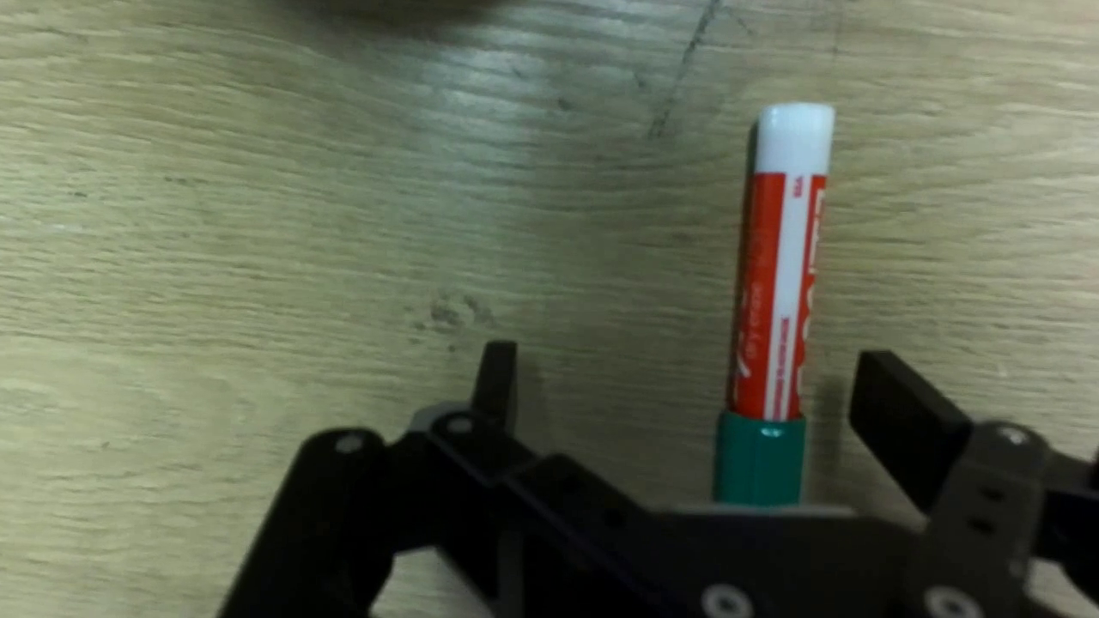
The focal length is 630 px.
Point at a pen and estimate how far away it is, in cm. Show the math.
Location: (777, 284)
Opposite edges: (736, 300), (810, 307)
Size in pixels = √((810 − 736)² + (307 − 300)²) = 74 px
Physical size ≈ 1.9 cm
Depth = focal length × physical size ÷ size in pixels = 630 × 1.9 ÷ 74 = 16.2 cm
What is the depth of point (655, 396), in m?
0.173
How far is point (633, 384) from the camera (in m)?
0.173
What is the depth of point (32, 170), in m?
0.166
